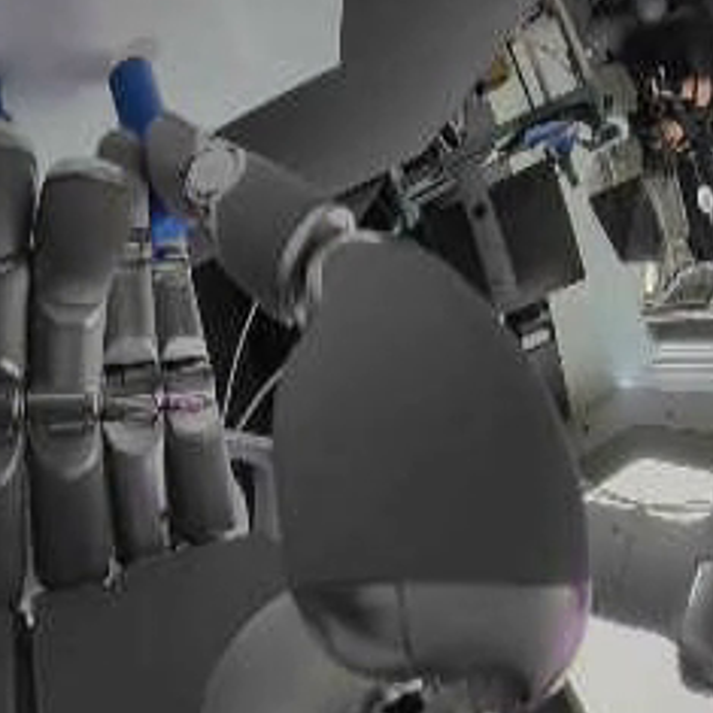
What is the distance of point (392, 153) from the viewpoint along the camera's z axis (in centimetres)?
49.8

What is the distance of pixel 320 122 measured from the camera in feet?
0.939

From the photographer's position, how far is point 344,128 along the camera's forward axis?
1.063 ft

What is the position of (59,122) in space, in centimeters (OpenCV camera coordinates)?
(-11.0, -7.2, 11.5)

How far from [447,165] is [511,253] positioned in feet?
0.894

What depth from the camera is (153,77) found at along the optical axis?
11.0cm

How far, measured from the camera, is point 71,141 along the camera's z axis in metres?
0.130

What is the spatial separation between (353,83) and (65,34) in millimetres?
195

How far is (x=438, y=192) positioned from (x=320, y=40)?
1.190 meters

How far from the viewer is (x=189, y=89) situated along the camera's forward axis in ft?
0.498

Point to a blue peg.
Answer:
(138, 95)

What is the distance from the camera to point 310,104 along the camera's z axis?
244mm

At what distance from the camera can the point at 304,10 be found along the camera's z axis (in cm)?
14.4

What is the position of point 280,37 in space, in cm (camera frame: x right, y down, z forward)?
(-2.8, -11.2, 15.4)

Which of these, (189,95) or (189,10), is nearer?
(189,10)

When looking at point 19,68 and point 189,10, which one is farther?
point 189,10
